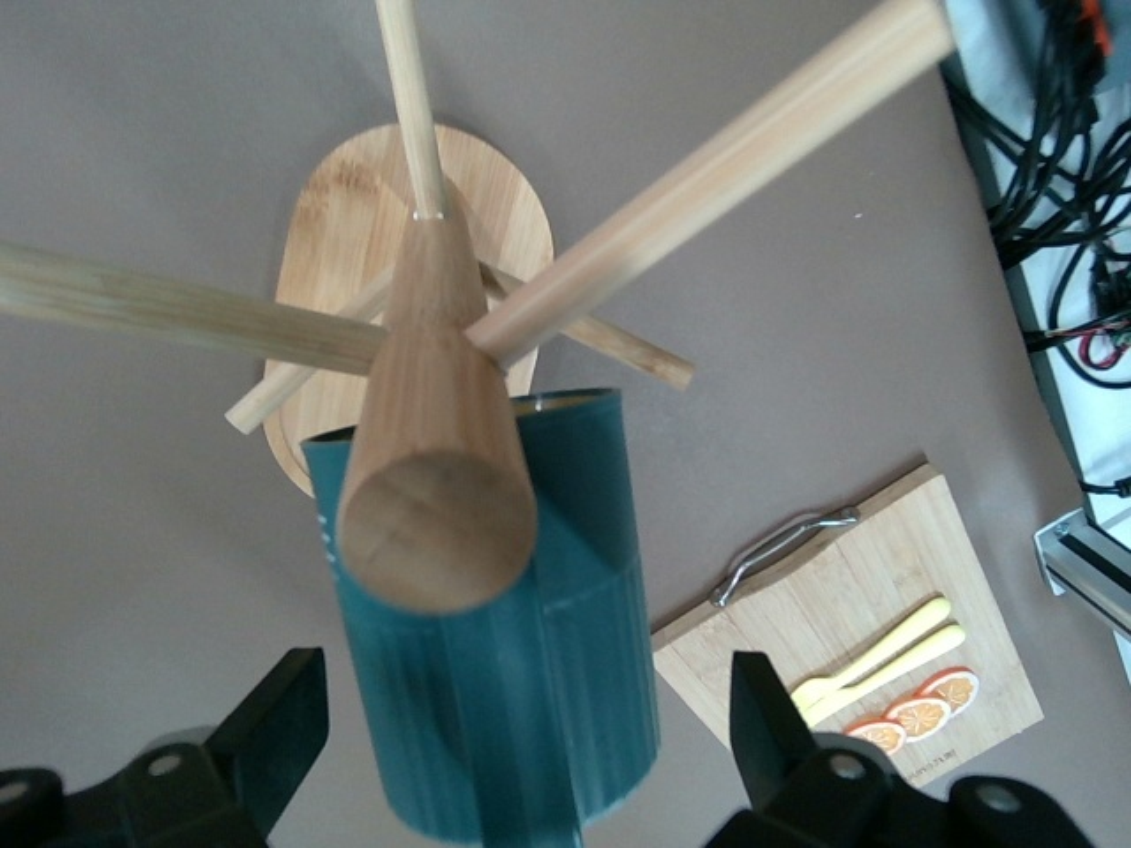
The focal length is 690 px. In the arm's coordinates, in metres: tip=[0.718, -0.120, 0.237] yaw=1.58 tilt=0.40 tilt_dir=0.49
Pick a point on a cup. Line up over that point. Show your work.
Cup: pixel (504, 707)
Spot straight below the gripper: (528, 690)
Error right in the image ≈ -0.008 m
Error up in the image ≈ 0.027 m (measured parallel to the ground, though from here the point appears below the landing spot)
Image right, in the arm's axes = (cos(yaw), sin(yaw)) = (cos(1.58), sin(1.58)) = (-0.009, 1.000)
Image up, in the arm's axes = (-sin(yaw), cos(yaw)) = (-1.000, -0.009)
Move = error right × image right + error up × image up = -0.008 × (-0.009, 1.000) + 0.027 × (-1.000, -0.009) = (-0.027, -0.008) m
Goal = tip + move = (0.718, -0.120) + (-0.027, -0.008) = (0.691, -0.128) m
Distance to move = √((-0.027)² + (-0.008)²) = 0.028 m
Lined up to begin with (within 0.02 m)? 0.028 ≥ 0.02, so no
